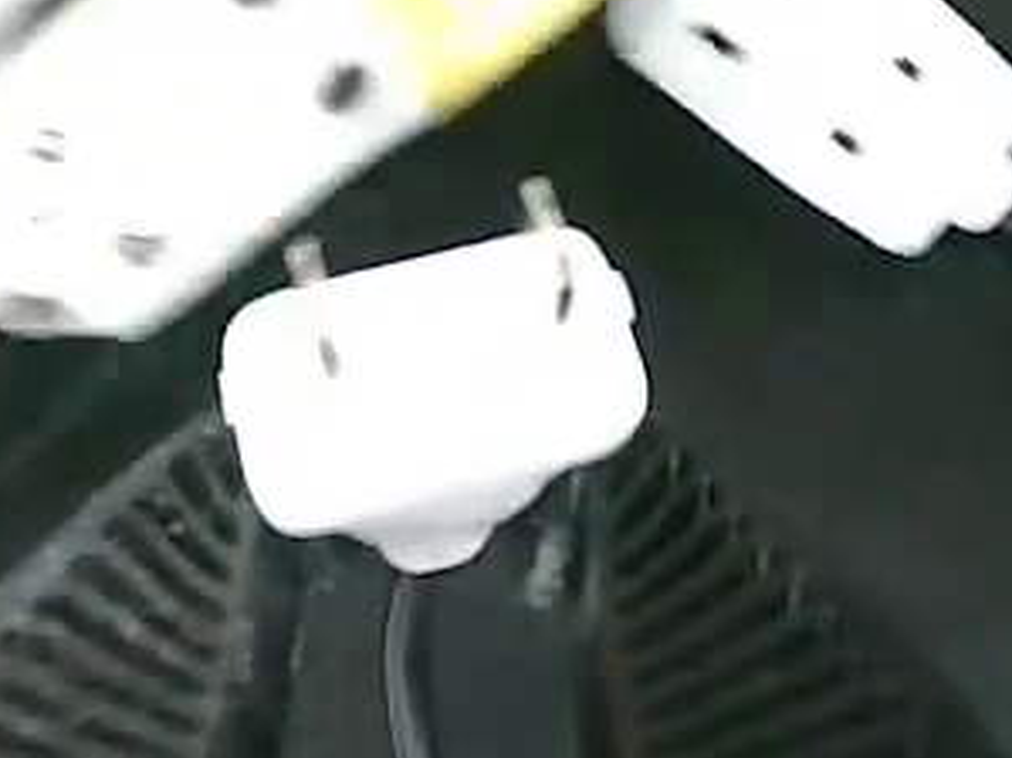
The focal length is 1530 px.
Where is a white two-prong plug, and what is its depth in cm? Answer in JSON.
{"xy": [404, 400], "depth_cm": 10.7}
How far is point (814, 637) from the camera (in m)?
0.097
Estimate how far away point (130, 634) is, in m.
0.096
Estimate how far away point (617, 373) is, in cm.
10.9
